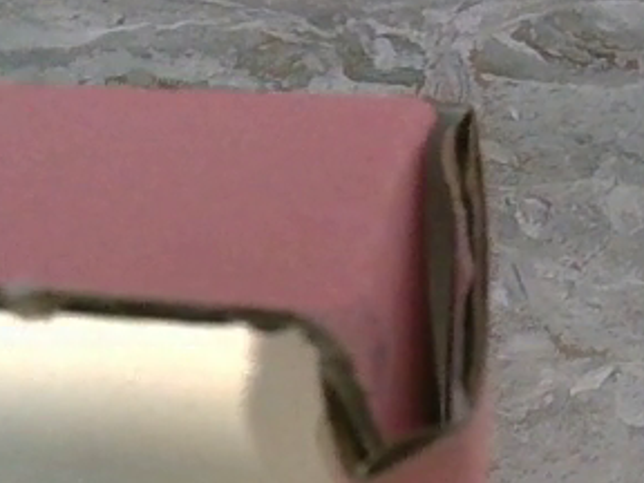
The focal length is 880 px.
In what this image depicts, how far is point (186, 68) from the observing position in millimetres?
282

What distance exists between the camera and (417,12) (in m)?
0.285

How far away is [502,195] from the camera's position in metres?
0.265

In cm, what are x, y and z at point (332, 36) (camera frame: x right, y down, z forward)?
(0.4, -6.3, 28.4)

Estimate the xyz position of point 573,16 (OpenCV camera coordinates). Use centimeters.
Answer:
(8.1, -7.2, 28.3)

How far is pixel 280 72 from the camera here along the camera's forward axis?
28.0 centimetres

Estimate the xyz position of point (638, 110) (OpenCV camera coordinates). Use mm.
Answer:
(100, -41, 271)

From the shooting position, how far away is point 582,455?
23.8 cm

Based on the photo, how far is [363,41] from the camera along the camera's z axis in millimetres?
283

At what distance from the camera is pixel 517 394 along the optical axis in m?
0.245

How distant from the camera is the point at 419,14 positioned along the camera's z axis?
285 millimetres

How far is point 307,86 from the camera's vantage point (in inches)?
10.98

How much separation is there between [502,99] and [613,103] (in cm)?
3.6
